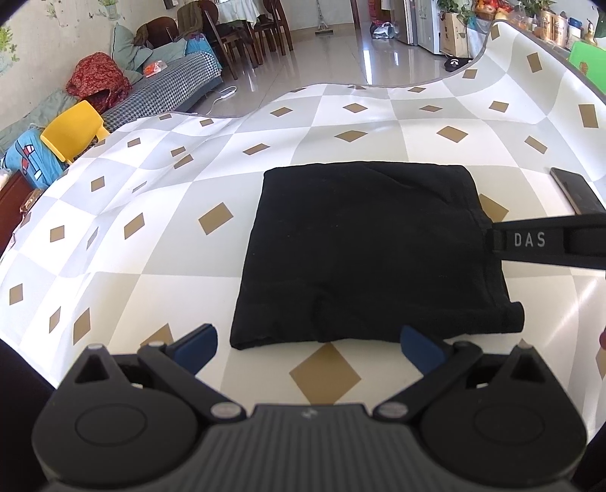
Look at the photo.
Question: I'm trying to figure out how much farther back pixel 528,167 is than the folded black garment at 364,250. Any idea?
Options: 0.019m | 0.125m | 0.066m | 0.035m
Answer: 0.066m

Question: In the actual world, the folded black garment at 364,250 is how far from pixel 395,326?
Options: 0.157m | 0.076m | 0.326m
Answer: 0.076m

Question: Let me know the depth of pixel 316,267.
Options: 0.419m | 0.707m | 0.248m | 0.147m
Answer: 0.248m

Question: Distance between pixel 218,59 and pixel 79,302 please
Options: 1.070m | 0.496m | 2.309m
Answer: 2.309m

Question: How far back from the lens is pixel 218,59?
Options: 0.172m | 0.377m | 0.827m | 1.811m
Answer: 1.811m

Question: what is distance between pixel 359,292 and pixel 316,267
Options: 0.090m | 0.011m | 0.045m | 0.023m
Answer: 0.045m

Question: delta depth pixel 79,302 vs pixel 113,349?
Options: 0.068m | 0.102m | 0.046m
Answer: 0.068m

